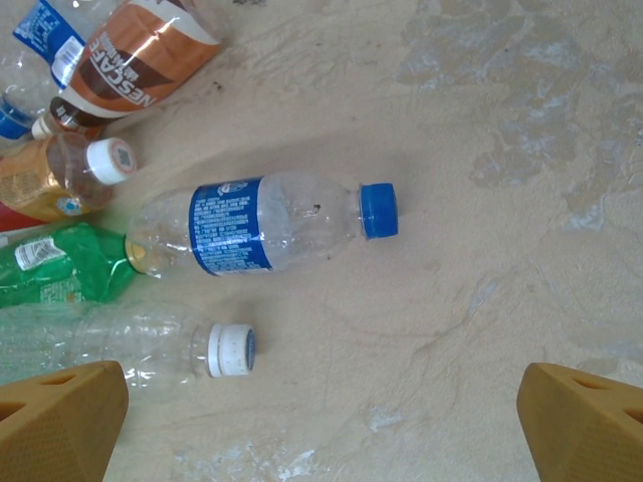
Is the width of the blue-capped bottle near column 279, row 221 shorter than 20 millimetres? Write 1 for yes and 0 for no. 0
Which direction, right or left, would a robot push the green bottle near column 76, row 263 to get it to the blue-capped bottle near column 279, row 221? Right.
